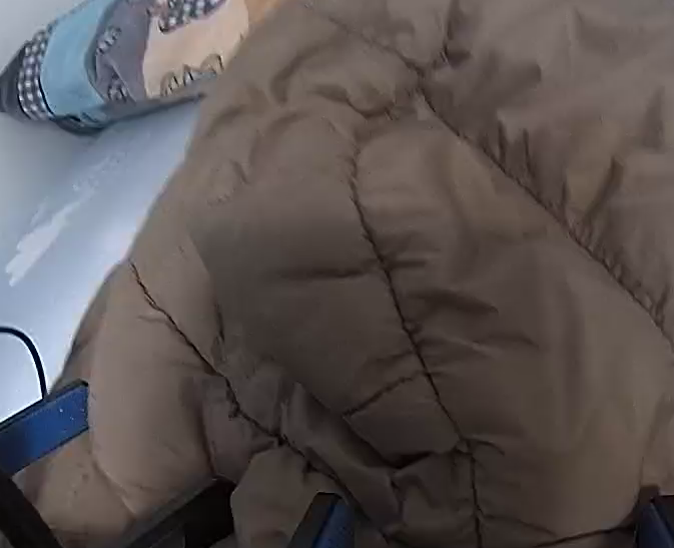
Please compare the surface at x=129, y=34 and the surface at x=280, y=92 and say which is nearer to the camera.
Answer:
the surface at x=280, y=92
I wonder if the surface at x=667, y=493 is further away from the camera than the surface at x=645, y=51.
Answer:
no
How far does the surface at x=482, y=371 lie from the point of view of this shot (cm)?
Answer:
about 11.6cm
